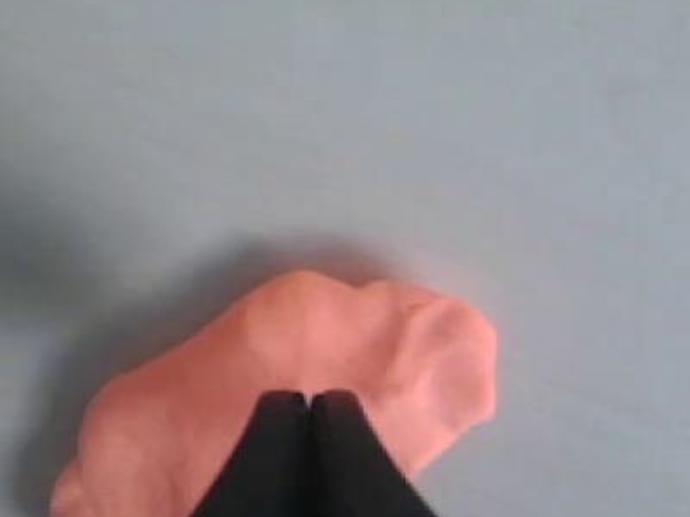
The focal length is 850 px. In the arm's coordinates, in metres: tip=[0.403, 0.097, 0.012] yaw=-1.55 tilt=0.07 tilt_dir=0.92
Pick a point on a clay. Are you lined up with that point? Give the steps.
Clay: at (409, 347)
Where the gripper would land: (316, 385)
Error right in the picture ≈ 0.015 m
Error up in the picture ≈ 0.008 m
Picture right, in the arm's axes = (cos(yaw), sin(yaw)) = (cos(-1.55), sin(-1.55)) = (0.021, -1.000)
Picture up, in the arm's axes = (-sin(yaw), cos(yaw)) = (1.000, 0.021)
Move = error right × picture right + error up × picture up = 0.015 × (0.021, -1.000) + 0.008 × (1.000, 0.021) = (0.008, -0.015) m
Target = tip + move = (0.403, 0.097) + (0.008, -0.015) = (0.411, 0.082) m
Length of the move = √(0.008² + (-0.015)²) = 0.017 m
Lined up (within 0.02 m)? 0.017 < 0.02, so yes
